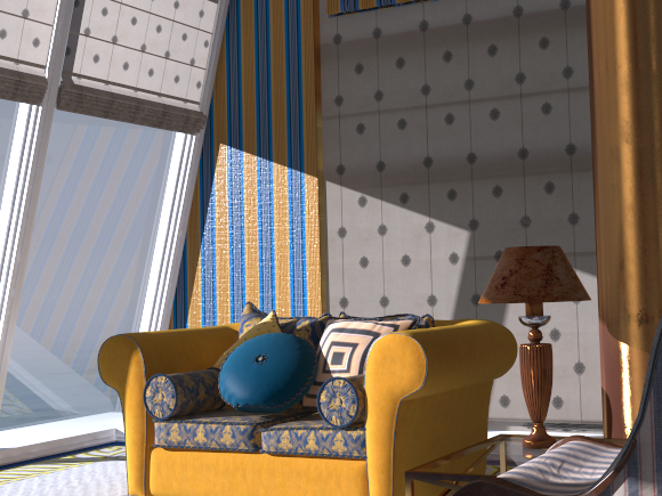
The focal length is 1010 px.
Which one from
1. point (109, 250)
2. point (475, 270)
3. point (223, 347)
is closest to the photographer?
point (223, 347)

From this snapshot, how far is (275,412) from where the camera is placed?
15.5ft

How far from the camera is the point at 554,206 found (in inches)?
240

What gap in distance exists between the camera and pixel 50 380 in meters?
30.7

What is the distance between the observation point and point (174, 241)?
7.47m

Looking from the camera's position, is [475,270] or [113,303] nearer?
[475,270]

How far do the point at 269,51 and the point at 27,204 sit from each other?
2.01m

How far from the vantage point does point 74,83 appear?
6344mm

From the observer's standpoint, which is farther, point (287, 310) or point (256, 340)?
point (287, 310)

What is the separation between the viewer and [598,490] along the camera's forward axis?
2.35 metres

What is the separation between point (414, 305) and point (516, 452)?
155 inches

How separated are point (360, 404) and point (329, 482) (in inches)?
15.1

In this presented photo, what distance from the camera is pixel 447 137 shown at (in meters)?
6.49

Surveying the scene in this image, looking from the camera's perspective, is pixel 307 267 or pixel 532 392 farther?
pixel 307 267

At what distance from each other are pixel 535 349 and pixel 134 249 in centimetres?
2922

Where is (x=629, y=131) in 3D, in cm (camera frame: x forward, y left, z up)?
(408, -123, 48)

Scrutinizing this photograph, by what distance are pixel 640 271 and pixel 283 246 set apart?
344cm

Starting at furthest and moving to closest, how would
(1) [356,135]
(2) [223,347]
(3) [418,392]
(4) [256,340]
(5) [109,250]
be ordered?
(5) [109,250]
(1) [356,135]
(2) [223,347]
(4) [256,340]
(3) [418,392]

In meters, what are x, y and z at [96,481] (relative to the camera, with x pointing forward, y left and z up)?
(5.67, 1.26, -1.27)

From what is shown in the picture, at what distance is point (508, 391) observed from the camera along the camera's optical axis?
6.24 m

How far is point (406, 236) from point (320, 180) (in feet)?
2.55

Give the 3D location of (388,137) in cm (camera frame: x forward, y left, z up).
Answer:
(671, -38, 74)

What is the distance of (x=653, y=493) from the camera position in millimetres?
2295
